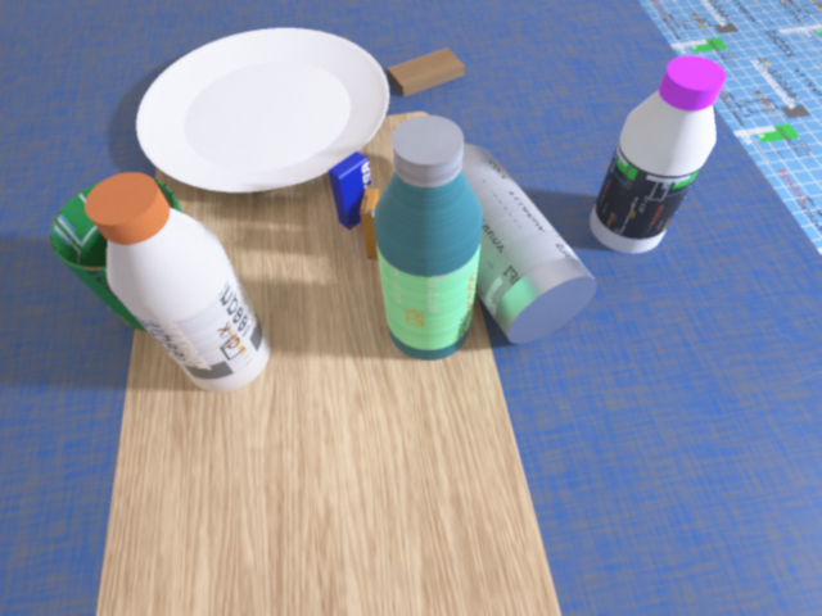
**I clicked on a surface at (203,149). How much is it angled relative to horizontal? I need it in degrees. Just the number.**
1

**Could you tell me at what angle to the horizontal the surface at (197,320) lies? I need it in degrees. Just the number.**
90

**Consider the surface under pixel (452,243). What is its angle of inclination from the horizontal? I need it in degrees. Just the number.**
66

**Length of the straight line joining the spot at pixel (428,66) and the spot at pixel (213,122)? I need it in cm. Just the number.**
19.4

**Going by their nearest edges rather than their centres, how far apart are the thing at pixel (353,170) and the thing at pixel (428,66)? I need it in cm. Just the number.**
12.9

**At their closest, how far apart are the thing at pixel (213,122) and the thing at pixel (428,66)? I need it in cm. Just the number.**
1.0

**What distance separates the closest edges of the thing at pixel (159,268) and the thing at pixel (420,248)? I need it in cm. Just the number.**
7.6

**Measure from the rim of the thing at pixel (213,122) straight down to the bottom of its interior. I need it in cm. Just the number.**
1.2

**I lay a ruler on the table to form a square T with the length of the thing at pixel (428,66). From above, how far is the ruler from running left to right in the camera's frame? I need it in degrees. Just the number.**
65

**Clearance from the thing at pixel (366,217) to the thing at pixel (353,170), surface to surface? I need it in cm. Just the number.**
1.6

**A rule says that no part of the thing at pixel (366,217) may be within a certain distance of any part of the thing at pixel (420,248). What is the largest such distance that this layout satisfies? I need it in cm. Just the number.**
3.6

